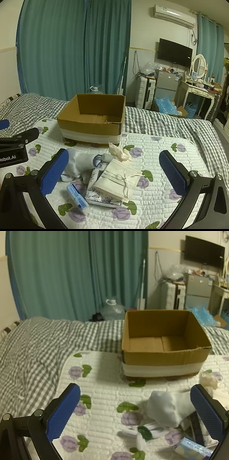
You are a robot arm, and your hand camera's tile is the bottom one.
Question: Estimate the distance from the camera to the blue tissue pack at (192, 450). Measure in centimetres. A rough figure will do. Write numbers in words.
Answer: Fourteen centimetres

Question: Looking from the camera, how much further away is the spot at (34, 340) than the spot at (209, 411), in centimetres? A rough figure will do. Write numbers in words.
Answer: Forty-six centimetres

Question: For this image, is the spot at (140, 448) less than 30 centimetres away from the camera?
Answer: Yes

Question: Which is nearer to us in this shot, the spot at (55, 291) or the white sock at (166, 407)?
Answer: The white sock at (166, 407)

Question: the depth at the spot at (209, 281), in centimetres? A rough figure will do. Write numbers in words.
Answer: One hundred thirty-three centimetres

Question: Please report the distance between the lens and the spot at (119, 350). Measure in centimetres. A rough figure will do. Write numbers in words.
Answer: Forty-five centimetres

